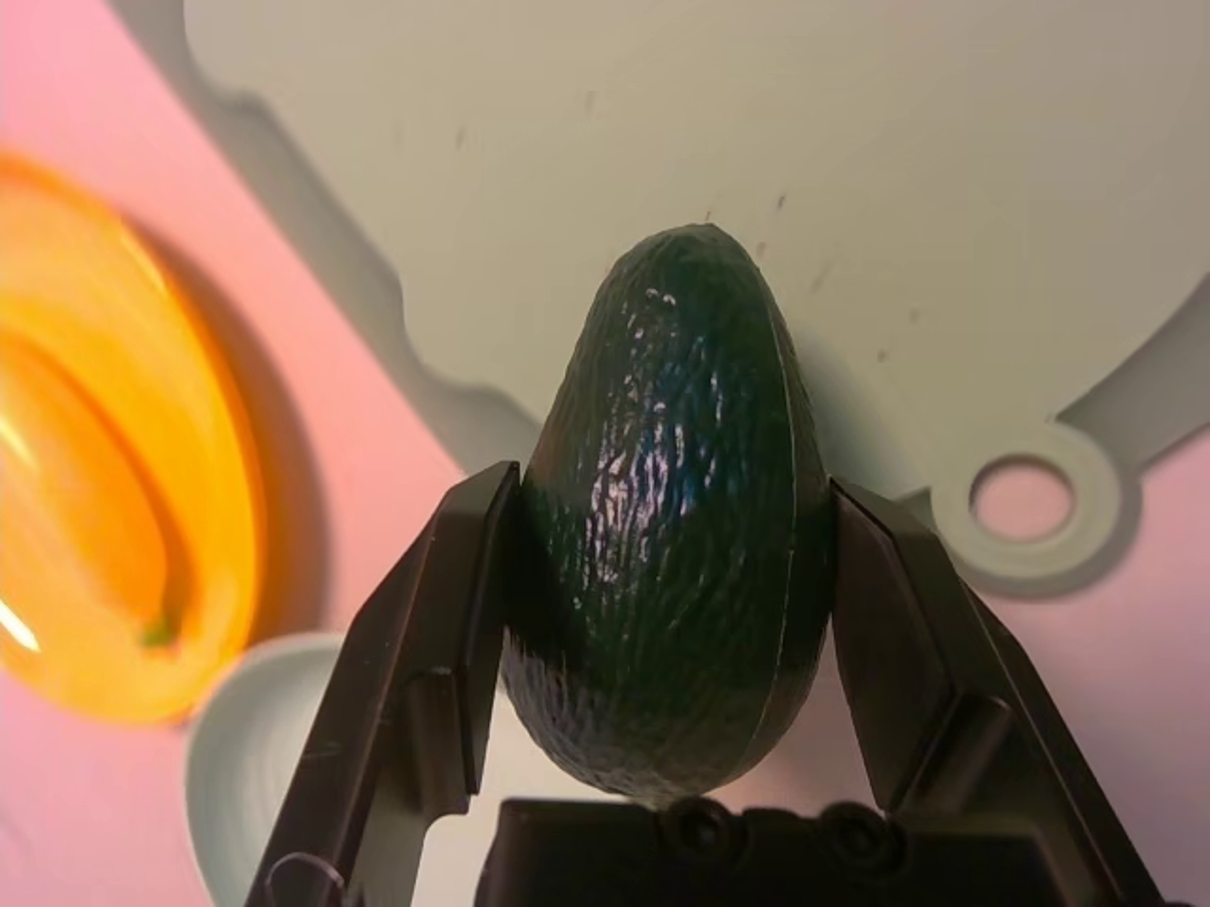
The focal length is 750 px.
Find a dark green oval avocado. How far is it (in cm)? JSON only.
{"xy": [670, 603], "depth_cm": 9.8}
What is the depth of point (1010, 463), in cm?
15.4
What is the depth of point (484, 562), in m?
0.098
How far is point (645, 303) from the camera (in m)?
0.108
